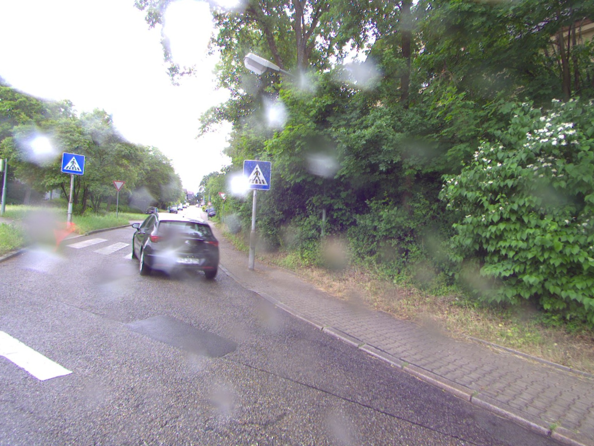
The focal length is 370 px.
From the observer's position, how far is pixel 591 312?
5213mm

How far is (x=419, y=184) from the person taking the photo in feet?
34.8

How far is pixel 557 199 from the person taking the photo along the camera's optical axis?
5.48m

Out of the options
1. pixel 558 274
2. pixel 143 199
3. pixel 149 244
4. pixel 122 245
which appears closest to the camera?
pixel 558 274

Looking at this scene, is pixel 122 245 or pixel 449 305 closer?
pixel 449 305

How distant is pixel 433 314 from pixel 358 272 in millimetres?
2833

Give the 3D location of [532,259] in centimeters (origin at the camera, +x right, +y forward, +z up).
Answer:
(352, 548, -52)

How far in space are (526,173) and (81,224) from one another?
684 inches

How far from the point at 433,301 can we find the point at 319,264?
4.03 meters

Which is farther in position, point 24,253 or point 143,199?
point 143,199

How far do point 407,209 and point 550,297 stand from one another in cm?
418

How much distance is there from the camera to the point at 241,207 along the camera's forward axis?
16.0 meters

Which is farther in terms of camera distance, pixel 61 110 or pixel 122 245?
pixel 61 110

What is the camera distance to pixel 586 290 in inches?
206

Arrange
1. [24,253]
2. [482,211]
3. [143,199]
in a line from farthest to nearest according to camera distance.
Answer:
[143,199] > [24,253] > [482,211]

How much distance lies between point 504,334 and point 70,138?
1923cm

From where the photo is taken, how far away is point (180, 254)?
7.91 m

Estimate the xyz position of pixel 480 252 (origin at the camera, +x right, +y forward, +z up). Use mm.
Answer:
(3372, 6738, -516)

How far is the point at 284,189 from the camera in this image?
1248cm

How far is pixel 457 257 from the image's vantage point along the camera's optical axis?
272 inches

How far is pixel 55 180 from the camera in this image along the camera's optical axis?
17661 mm

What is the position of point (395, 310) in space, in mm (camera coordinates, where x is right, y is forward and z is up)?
(1902, 7070, -1633)

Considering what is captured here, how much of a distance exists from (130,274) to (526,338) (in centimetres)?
770
